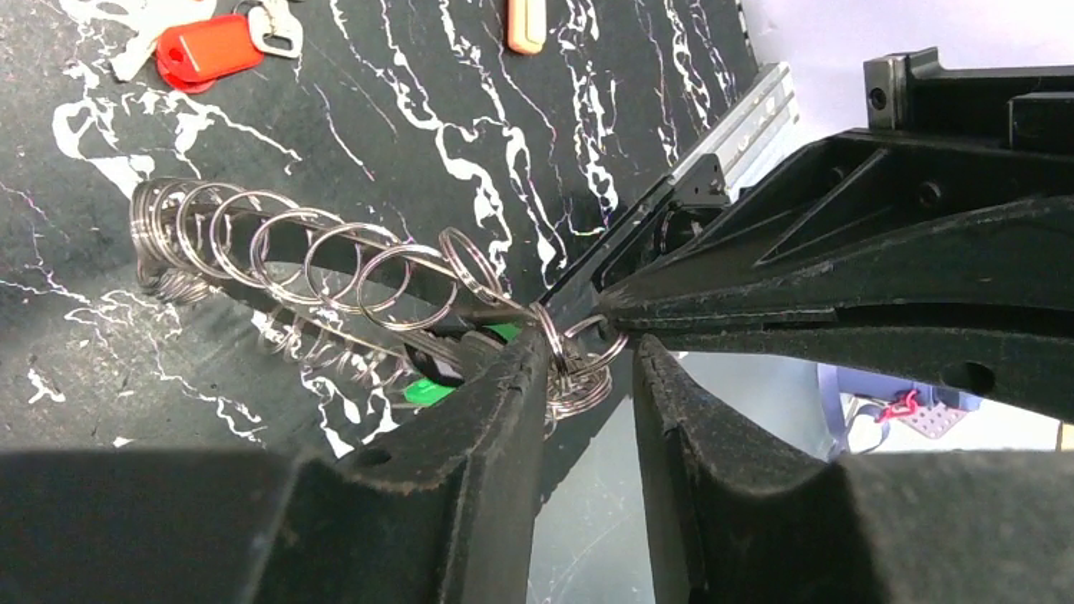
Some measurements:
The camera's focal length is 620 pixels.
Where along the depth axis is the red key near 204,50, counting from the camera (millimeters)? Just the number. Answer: 254
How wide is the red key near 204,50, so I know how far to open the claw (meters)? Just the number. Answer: 0.023
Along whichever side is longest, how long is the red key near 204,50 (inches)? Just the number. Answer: 1.5
